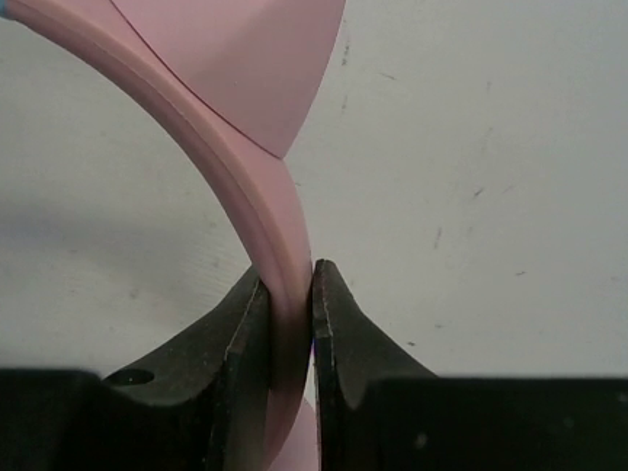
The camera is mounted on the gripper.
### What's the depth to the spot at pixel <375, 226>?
35.4 centimetres

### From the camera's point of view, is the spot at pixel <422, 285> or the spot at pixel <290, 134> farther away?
The spot at pixel <422, 285>

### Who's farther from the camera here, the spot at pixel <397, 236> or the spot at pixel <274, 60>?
The spot at pixel <397, 236>

